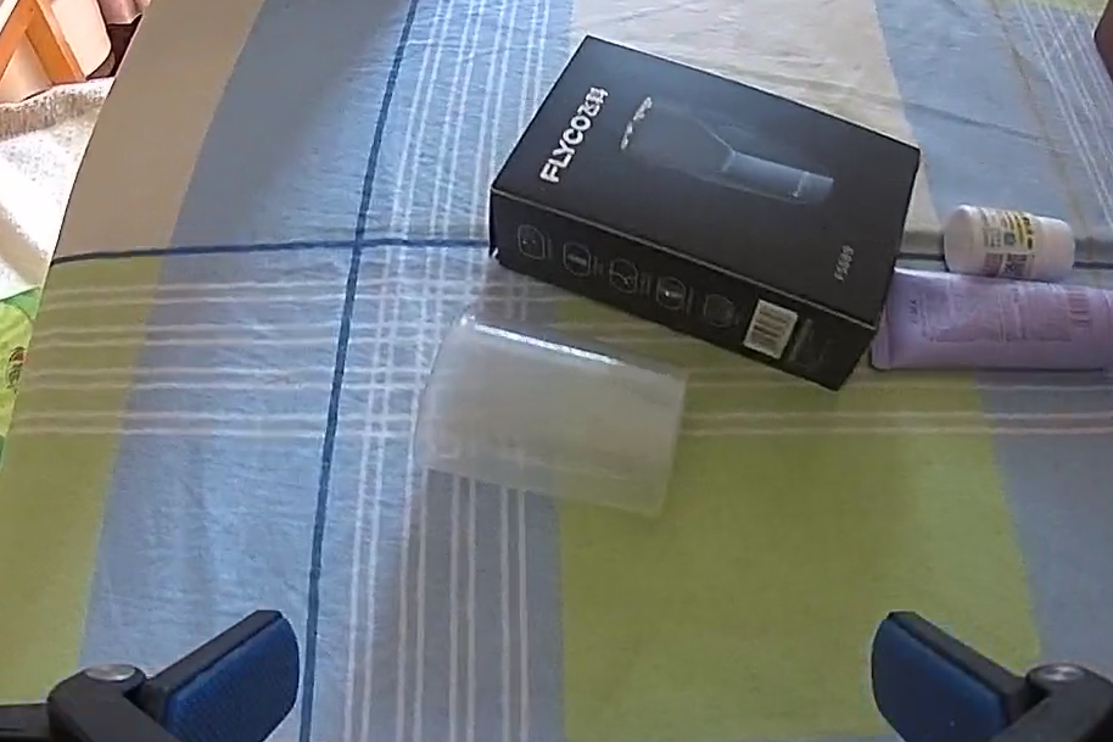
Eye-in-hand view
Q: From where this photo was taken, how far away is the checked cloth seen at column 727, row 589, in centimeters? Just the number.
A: 25.8
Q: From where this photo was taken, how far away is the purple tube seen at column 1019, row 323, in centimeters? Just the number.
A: 28.9
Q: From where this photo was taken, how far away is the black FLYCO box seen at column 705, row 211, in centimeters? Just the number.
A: 27.1
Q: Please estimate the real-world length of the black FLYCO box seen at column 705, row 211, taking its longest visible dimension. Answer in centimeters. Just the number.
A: 12.4
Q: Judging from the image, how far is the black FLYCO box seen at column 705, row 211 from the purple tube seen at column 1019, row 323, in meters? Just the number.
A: 0.119
